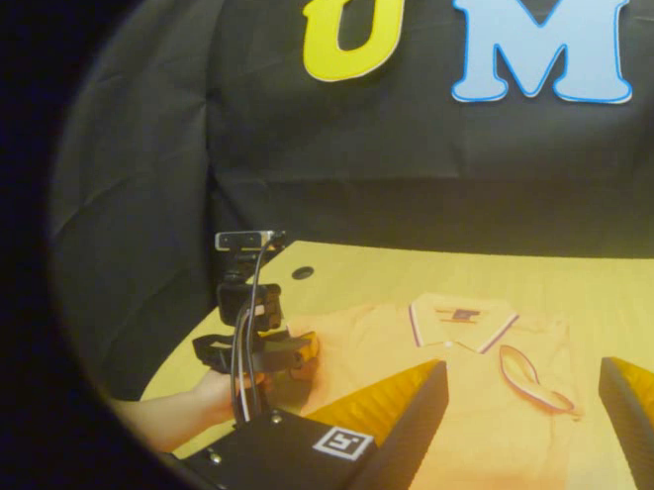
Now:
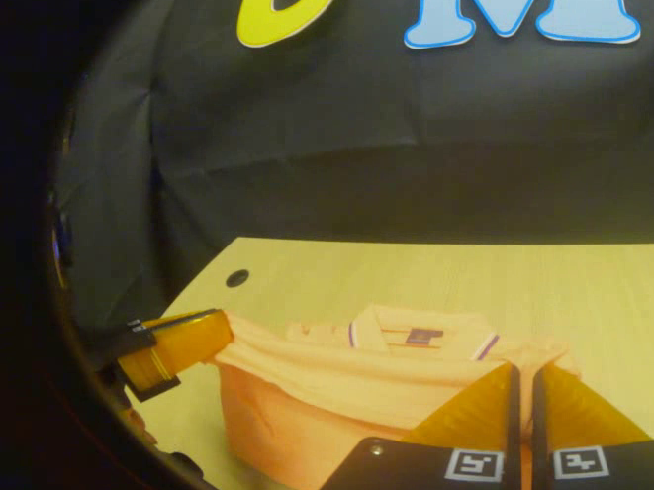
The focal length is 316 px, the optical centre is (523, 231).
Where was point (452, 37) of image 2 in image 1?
[490, 94]
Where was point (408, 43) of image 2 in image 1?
[455, 96]
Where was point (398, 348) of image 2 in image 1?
[447, 323]
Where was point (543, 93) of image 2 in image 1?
[557, 142]
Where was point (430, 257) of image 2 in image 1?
[467, 263]
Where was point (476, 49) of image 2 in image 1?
[507, 105]
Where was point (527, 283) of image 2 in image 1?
[540, 284]
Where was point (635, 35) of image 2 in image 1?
[628, 96]
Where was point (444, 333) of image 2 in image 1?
[480, 312]
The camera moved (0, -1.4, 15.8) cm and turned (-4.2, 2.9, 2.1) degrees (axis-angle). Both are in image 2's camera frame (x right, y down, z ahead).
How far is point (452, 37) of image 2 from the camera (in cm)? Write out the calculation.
In image 1: (490, 94)
Lens distortion: too large to triangulate
Depth: about 37.1 cm
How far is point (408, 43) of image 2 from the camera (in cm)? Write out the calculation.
In image 1: (455, 96)
Lens distortion: too large to triangulate
Depth: about 37.3 cm
